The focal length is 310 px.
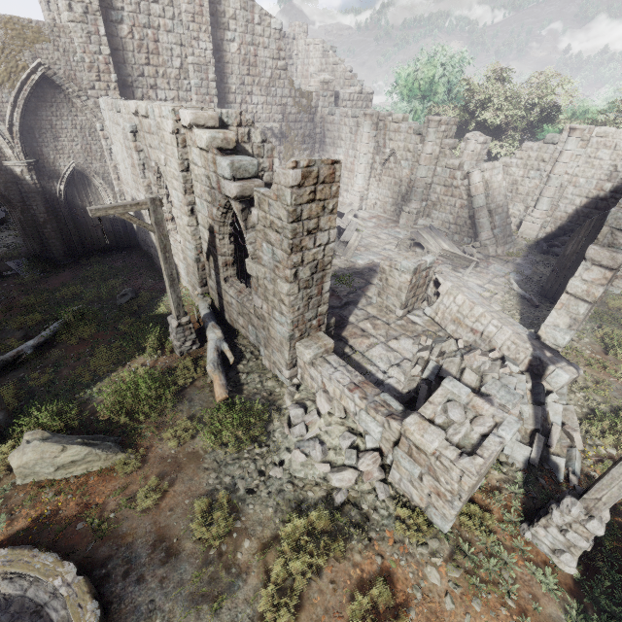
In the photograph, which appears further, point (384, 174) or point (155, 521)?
point (384, 174)

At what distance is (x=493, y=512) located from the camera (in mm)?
6016

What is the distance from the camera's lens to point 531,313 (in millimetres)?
11984

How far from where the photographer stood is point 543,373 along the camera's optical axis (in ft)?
27.3

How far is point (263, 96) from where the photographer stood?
1988 cm

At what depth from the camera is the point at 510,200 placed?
1994 centimetres

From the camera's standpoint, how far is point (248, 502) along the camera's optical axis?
605cm

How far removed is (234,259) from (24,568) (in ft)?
26.6

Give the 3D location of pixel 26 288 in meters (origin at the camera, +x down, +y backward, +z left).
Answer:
(-1.01, -13.78, 12.60)

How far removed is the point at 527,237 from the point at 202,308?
19617mm

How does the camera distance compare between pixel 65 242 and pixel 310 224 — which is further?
pixel 65 242

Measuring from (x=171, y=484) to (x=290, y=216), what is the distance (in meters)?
5.94

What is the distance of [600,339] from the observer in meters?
10.7

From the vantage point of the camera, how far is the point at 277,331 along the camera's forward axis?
7.97 meters

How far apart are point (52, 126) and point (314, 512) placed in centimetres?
1898

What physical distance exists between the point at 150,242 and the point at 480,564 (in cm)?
1637

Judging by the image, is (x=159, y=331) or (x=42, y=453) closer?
(x=42, y=453)

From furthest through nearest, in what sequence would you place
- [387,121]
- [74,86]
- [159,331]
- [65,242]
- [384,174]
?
[384,174] → [387,121] → [65,242] → [74,86] → [159,331]

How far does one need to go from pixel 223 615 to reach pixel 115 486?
3.30 m

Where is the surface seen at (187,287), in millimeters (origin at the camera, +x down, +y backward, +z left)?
(-1070, -13977, 5569)

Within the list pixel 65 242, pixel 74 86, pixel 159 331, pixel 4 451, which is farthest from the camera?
pixel 65 242

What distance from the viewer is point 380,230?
19141 millimetres

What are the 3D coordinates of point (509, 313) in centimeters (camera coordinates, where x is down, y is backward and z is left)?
(9, -1196, -764)
